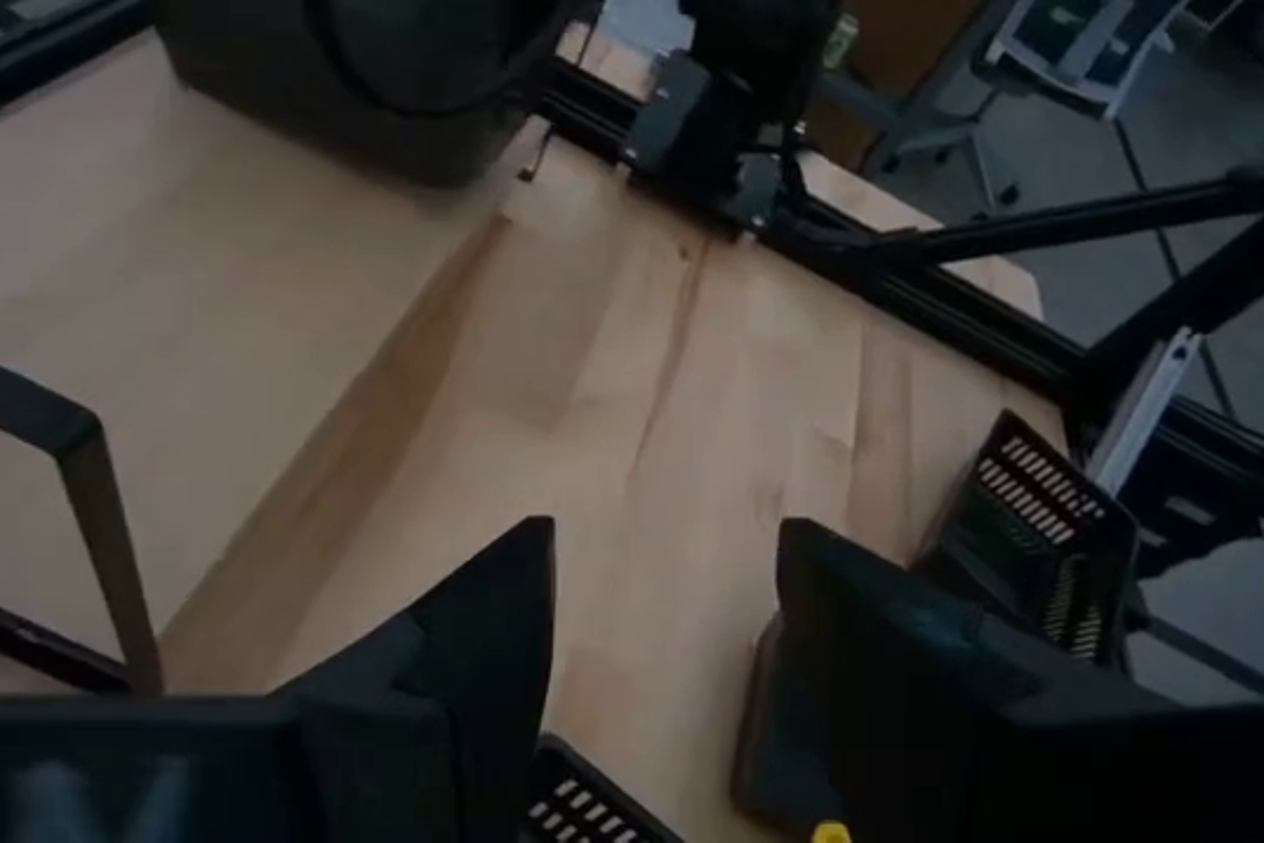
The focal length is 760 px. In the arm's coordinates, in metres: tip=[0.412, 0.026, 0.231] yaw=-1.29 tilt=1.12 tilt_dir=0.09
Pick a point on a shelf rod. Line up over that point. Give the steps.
Shelf rod: pixel (85, 467)
Going straight down, the gripper lands: below the image
Offset right in the image ≈ -0.097 m
Offset up in the image ≈ 0.033 m
Image right, in the arm's axes = (cos(yaw), sin(yaw)) = (cos(-1.29), sin(-1.29)) = (0.277, -0.961)
Image up, in the arm's axes = (-sin(yaw), cos(yaw)) = (0.961, 0.277)
Move = offset right × image right + offset up × image up = -0.097 × (0.277, -0.961) + 0.033 × (0.961, 0.277) = (0.005, 0.102) m
Target = tip + move = (0.412, 0.026) + (0.005, 0.102) = (0.417, 0.128) m
Length of the move = √(0.005² + 0.102²) = 0.102 m
Lined up before the move (within 0.02 m)? 0.102 ≥ 0.02, so no
